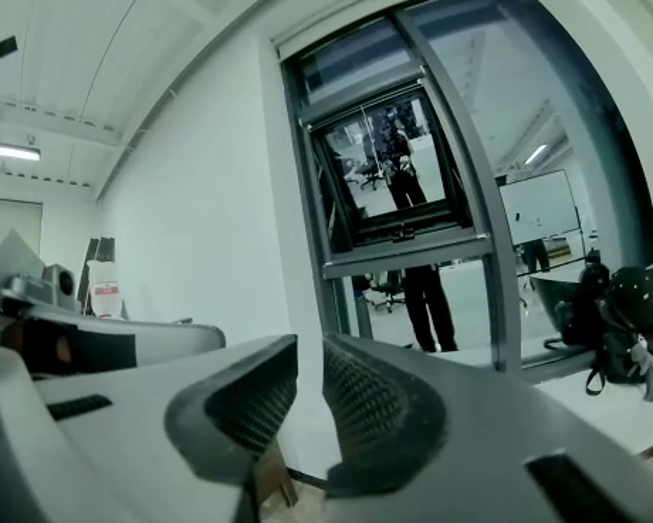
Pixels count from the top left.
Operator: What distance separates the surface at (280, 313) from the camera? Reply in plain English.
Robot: Measured from the camera, the surface at (280, 313) is 0.825 m away.
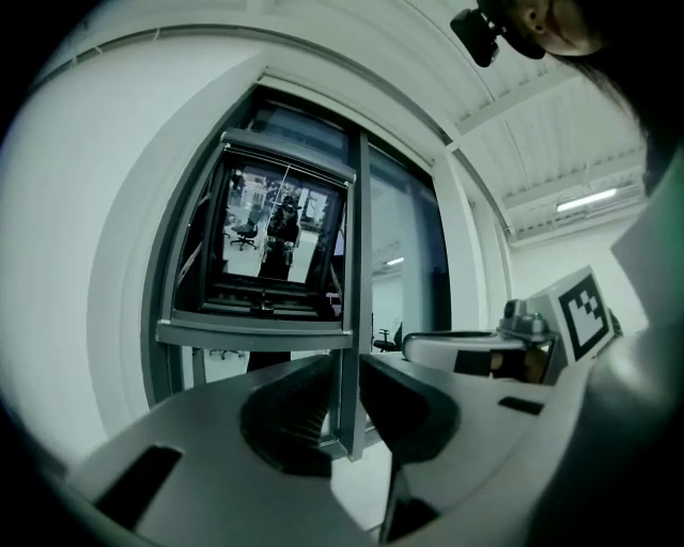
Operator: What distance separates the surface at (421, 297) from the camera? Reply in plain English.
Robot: Measured from the camera, the surface at (421, 297) is 1.240 m away.
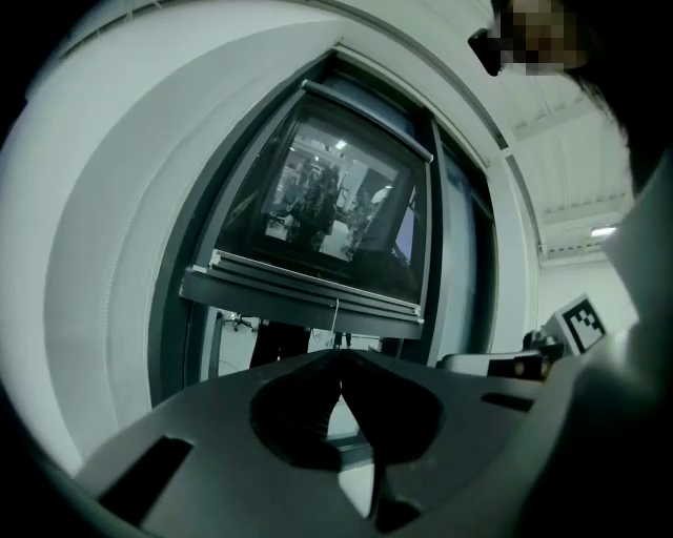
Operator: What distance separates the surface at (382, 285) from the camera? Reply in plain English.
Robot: Measured from the camera, the surface at (382, 285) is 0.479 m away.
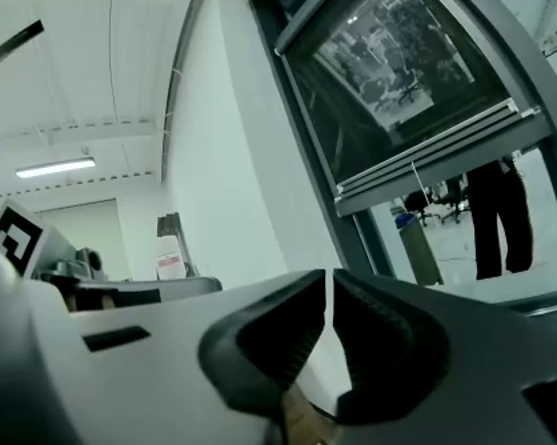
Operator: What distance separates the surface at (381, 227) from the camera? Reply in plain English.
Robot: Measured from the camera, the surface at (381, 227) is 0.917 m away.
